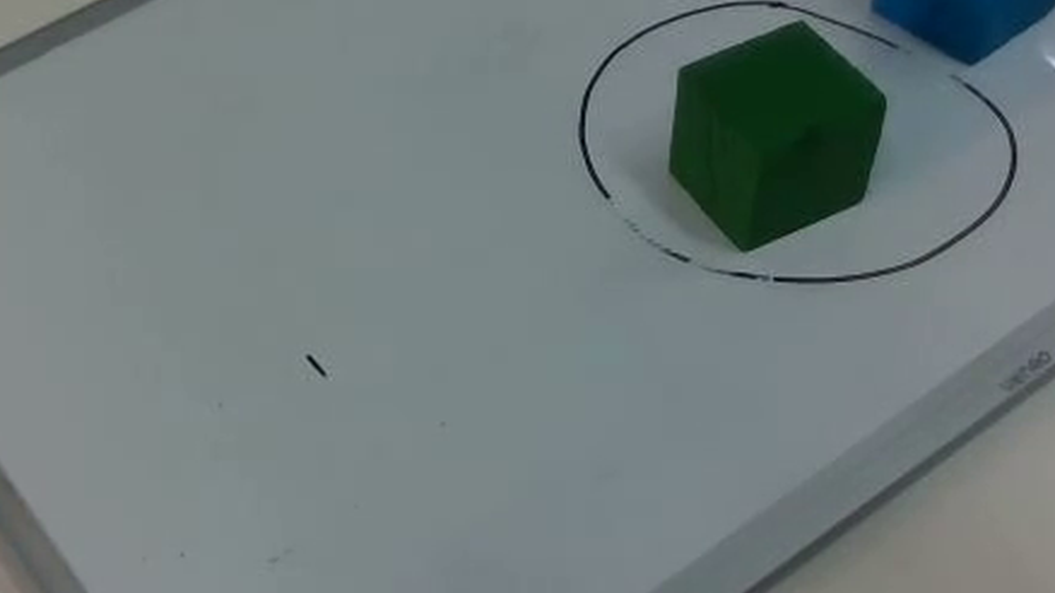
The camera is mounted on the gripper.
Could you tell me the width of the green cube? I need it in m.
Roughly 0.074 m

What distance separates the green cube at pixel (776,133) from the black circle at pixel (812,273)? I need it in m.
Roughly 0.054 m

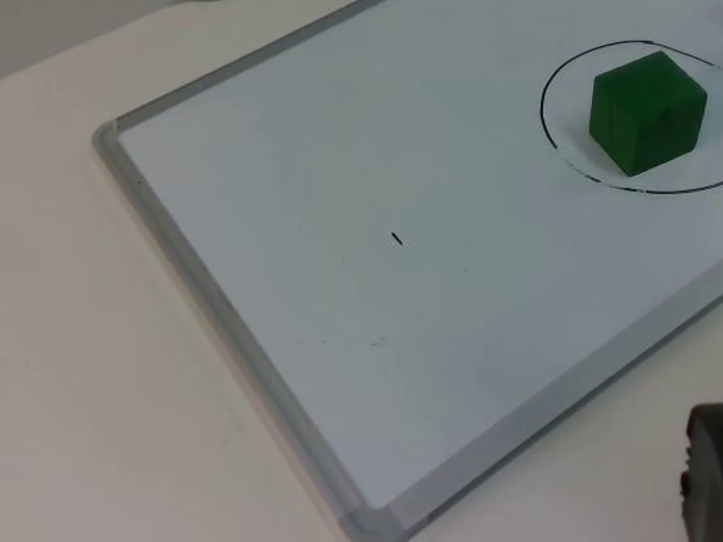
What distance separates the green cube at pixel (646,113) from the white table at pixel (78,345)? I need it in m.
Roughly 0.365 m

